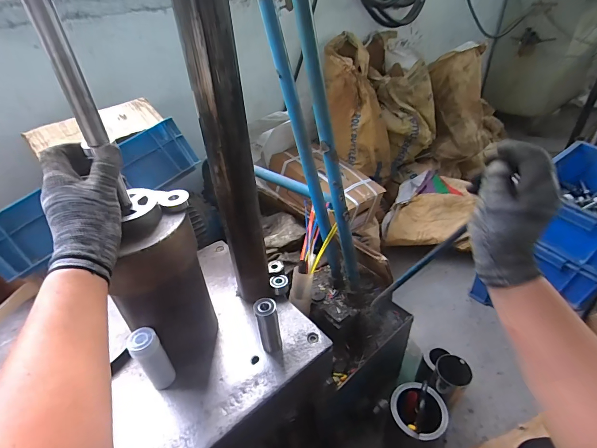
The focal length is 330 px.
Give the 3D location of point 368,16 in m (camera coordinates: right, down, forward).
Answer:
(0.290, -0.853, 1.376)

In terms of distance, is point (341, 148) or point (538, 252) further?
point (341, 148)

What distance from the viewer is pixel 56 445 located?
208 mm

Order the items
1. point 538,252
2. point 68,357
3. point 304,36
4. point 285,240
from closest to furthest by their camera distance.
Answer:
point 68,357 < point 304,36 < point 285,240 < point 538,252

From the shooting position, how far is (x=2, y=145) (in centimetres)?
78.7

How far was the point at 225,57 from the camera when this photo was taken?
39.8 centimetres

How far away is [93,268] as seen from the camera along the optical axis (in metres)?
0.328

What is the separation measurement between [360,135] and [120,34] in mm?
845

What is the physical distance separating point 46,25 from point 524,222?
0.500 metres

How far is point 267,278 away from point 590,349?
475 mm

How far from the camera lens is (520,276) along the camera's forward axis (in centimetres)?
34.6

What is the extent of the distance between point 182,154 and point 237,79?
372 mm

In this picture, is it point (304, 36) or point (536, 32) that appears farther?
point (536, 32)

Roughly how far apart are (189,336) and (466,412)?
2.604ft

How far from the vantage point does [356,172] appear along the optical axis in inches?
48.59

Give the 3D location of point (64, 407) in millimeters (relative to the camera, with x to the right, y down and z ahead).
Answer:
(-158, 124, 225)

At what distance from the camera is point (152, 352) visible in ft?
1.565

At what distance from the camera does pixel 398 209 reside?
1.427 meters

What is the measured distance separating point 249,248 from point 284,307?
0.471ft

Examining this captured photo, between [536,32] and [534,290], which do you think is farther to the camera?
[536,32]

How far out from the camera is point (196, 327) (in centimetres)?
56.0

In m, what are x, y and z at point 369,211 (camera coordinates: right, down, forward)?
(0.255, -0.043, 1.195)

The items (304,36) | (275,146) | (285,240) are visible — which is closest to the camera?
(304,36)
